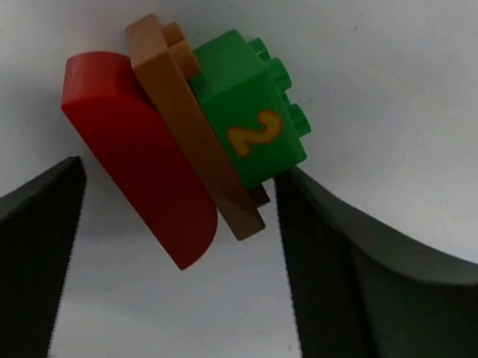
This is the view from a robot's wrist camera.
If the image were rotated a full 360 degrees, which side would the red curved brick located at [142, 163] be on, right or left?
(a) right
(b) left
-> b
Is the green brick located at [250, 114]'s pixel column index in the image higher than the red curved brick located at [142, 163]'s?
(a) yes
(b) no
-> a
